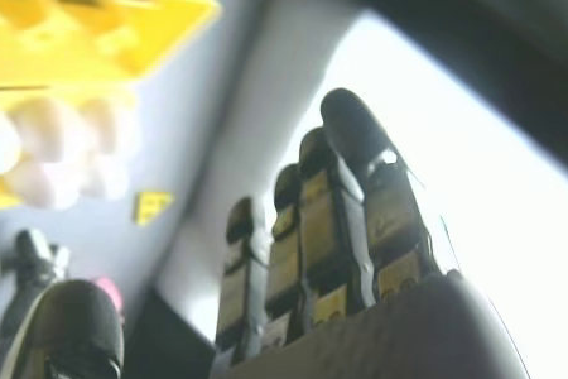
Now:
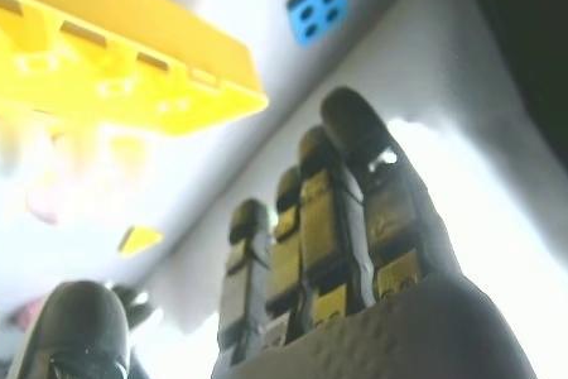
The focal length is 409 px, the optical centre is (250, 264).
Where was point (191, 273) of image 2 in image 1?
[213, 225]
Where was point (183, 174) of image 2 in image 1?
[169, 123]
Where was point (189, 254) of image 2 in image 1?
[206, 206]
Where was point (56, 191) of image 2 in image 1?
[37, 172]
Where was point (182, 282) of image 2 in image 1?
[208, 236]
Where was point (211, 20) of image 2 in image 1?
out of view
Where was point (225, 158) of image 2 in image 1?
[207, 92]
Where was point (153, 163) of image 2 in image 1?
[125, 115]
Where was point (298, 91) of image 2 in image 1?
out of view
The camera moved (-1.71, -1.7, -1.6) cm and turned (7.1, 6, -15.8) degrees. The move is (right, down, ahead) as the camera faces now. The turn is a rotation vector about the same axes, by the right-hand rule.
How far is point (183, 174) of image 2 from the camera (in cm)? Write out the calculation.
Match in image 1: (169, 123)
Lens distortion: small
Corrected for the turn = (169, 123) rotated by (-7.1, -6, 15.8) degrees = (162, 153)
Shift in x = 162 − 183 = -21 px
Pixels from centre = 162 − 250 = -88 px
Depth = (focal length × move right − pixels from centre × move ahead) ÷ shift = (409 × (-1.71) − (-88) × (-1.6)) ÷ (-21) = (-699.39 − 140.8) ÷ (-21) = -840.19 ÷ (-21) = 40.0 cm
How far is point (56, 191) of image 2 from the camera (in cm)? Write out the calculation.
Match in image 1: (37, 172)
Lens distortion: small
Corrected for the turn = (37, 172) rotated by (-7.1, -6, 15.8) degrees = (15, 158)
Shift in x = 15 − 56 = -41 px
Pixels from centre = 15 − 250 = -235 px
Depth = (focal length × move right − pixels from centre × move ahead) ÷ shift = (409 × (-1.71) − (-235) × (-1.6)) ÷ (-41) = (-699.39 − 376) ÷ (-41) = -1075.39 ÷ (-41) = 26.2 cm
